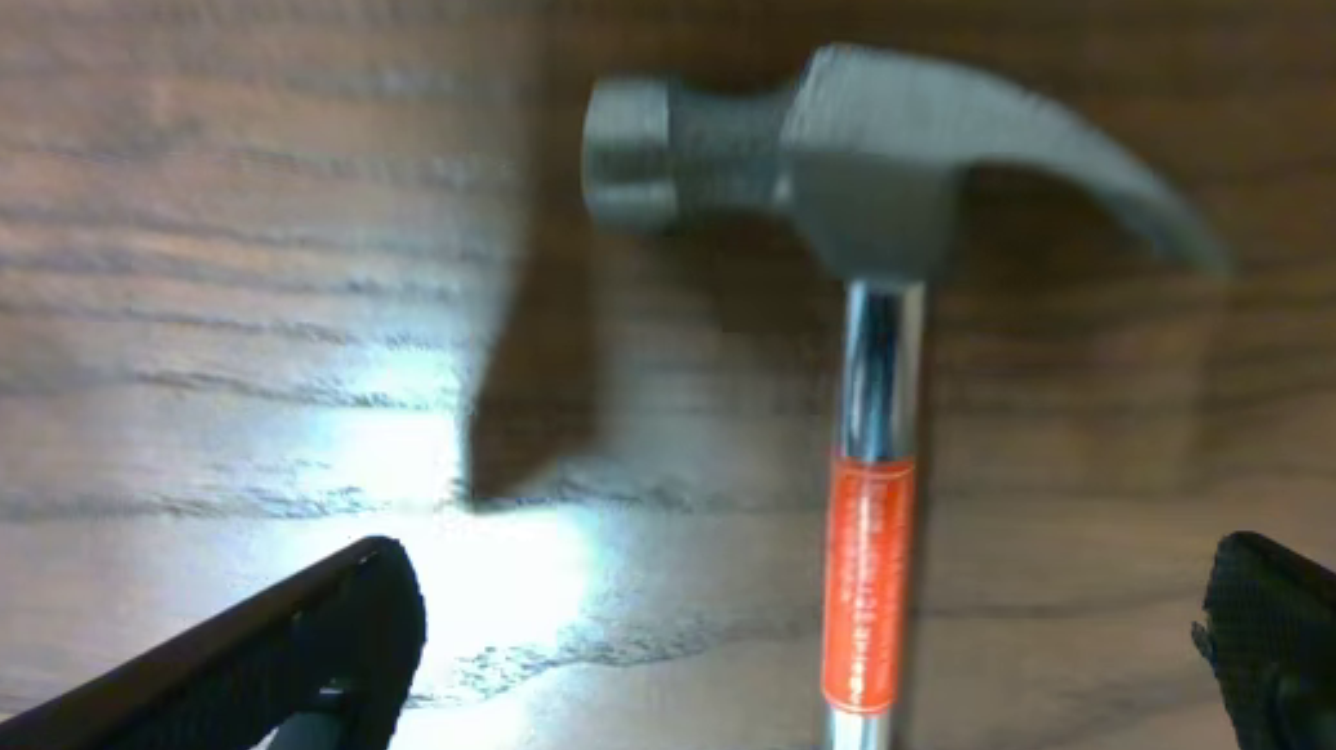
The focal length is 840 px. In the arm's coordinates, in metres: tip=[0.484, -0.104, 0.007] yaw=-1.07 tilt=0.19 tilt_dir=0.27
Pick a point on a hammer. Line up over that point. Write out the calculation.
Hammer: at (842, 155)
Where the gripper would land: (790, 530)
Offset right in the picture: about 0.005 m
Offset up in the picture: about 0.050 m
Picture right, in the arm's axes = (cos(yaw), sin(yaw)) = (cos(-1.07), sin(-1.07)) = (0.480, -0.877)
Picture up, in the arm's axes = (-sin(yaw), cos(yaw)) = (0.877, 0.480)
Move = offset right * picture right + offset up * picture up = 0.005 * (0.480, -0.877) + 0.050 * (0.877, 0.480) = (0.046, 0.020) m
Target = tip + move = (0.484, -0.104) + (0.046, 0.020) = (0.530, -0.084) m
Distance to move = sqrt(0.046^2 + 0.020^2) = 0.050 m
Already lined up (within 0.02 m)? 0.050 >= 0.02, so no
